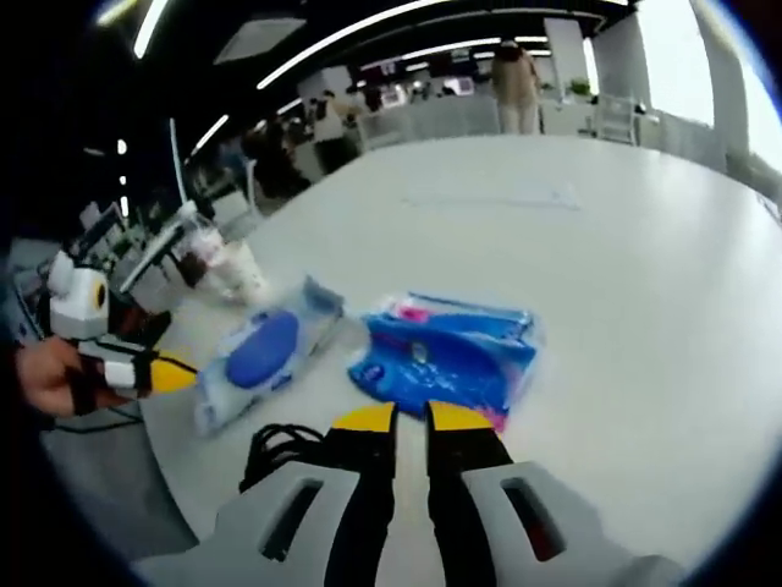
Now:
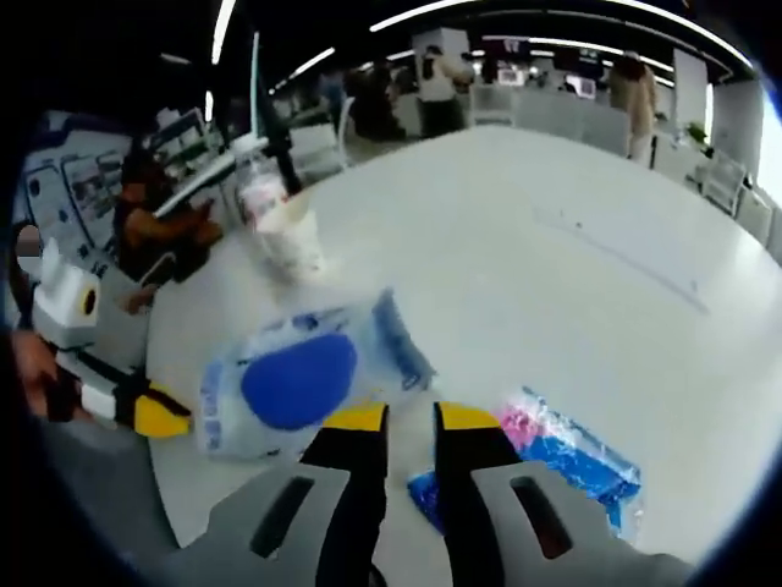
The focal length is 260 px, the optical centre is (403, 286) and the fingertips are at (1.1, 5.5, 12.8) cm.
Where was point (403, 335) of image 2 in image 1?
[325, 294]
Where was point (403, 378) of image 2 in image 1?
[330, 318]
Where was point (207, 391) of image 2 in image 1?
[199, 386]
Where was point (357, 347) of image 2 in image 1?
[297, 315]
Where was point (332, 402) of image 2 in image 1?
[288, 351]
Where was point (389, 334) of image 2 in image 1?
[315, 298]
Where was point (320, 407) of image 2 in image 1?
[281, 357]
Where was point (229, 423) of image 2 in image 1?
[219, 403]
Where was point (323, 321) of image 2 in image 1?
[270, 311]
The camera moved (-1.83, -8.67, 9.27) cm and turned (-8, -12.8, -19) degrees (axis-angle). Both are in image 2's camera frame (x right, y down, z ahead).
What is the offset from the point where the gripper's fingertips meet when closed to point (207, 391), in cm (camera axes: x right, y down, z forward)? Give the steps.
Same point in image 1: (199, 386)
Lens distortion: too large to triangulate
Estimated depth ≈ 16.9 cm
Right of the camera ≈ -17.7 cm
Down from the camera ≈ 9.5 cm
From the fingertips = (right, down, depth) − fingertips = (-17.7, 9.5, 16.9) − (1.1, 5.5, 12.8) = (-18.8, 4.0, 4.1) cm
Between the fingers? no
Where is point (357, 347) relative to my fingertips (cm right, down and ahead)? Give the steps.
Same point in image 1: (297, 315)
Lens distortion: small
Without the rotation = (297, 315) rotated by (8, 12.8, 19) degrees = (361, 254)
Shift in y = 254 − 347 = -93 px
Pixels from centre = 254 − 286 = -32 px
Depth = (focal length × move down − pixels from centre × move ahead) / shift = (260 × (-8.67) − (-32) × 9.27) / (-93) = (-2254.2 − (-296.64)) / (-93) = -1957.56 / (-93) = 21.0 cm
Right of the camera ≈ -3.9 cm
Down from the camera ≈ 5.1 cm
From the fingertips = (right, down, depth) − fingertips = (-3.9, 5.1, 21.0) − (1.1, 5.5, 12.8) = (-5.0, -0.4, 8.2) cm
Between the fingers? no
